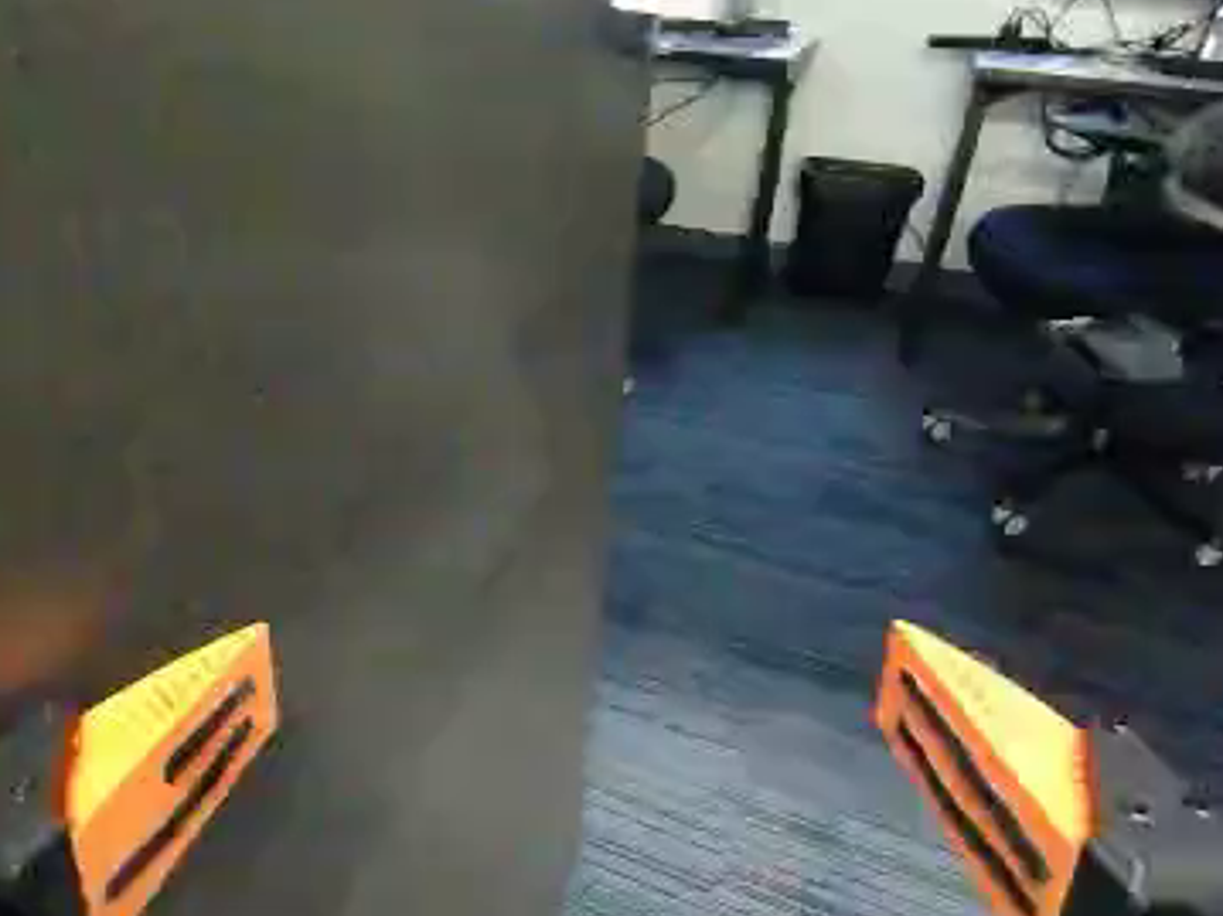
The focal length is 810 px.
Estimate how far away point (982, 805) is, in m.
0.139
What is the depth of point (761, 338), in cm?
242.2
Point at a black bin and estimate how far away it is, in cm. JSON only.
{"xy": [856, 206], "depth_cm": 249.1}
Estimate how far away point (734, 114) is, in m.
2.709
